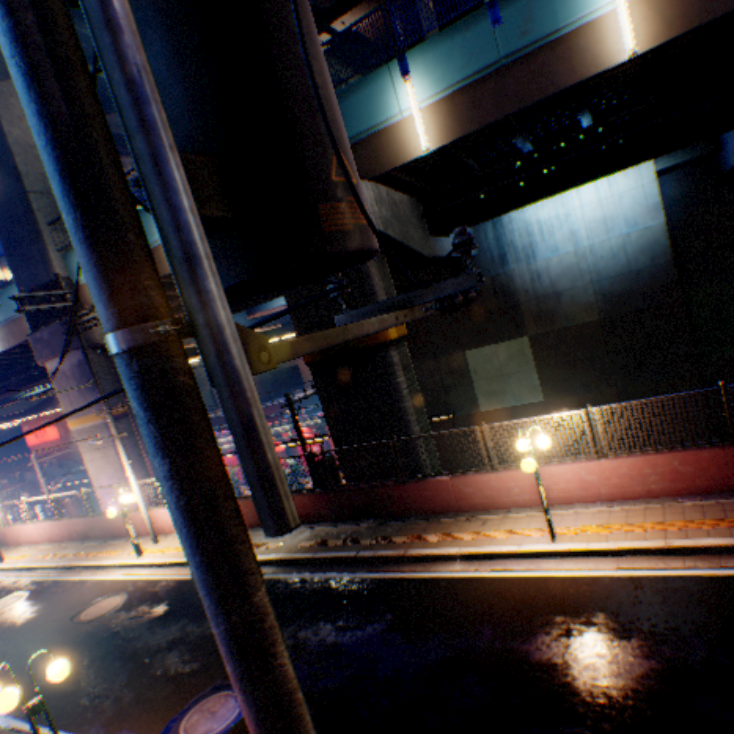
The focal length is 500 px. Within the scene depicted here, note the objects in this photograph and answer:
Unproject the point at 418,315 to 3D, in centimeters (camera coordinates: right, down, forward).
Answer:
(35, -34, 333)

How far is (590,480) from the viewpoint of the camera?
11.1 m

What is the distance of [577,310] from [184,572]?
17.7m

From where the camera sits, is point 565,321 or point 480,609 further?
point 565,321

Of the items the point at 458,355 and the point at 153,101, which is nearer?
the point at 153,101

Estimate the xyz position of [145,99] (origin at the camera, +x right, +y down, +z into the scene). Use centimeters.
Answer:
(-66, -79, 157)

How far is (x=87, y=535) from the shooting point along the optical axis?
2170 cm

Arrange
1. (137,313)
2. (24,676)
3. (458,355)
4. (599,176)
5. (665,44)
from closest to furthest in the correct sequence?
1. (137,313)
2. (665,44)
3. (24,676)
4. (599,176)
5. (458,355)

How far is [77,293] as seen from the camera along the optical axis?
8.75 metres

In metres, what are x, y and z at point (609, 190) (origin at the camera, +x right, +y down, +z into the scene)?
(9.46, -6.82, 19.53)

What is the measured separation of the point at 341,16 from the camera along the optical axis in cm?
3015

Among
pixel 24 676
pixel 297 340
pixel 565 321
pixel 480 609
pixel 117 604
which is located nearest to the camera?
pixel 297 340

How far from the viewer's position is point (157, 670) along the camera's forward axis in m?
10.3

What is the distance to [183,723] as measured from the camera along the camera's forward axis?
8.39 m

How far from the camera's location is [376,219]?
47.6 ft

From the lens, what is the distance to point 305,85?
202 cm

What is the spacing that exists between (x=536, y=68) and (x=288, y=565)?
14.0 metres

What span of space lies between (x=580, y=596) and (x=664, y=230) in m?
15.8

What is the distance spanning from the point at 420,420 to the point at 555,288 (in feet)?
32.1

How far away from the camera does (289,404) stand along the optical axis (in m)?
17.6

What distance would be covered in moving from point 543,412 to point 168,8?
22571 millimetres

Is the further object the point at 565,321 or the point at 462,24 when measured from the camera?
the point at 565,321

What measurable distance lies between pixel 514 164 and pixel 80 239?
16.3 meters
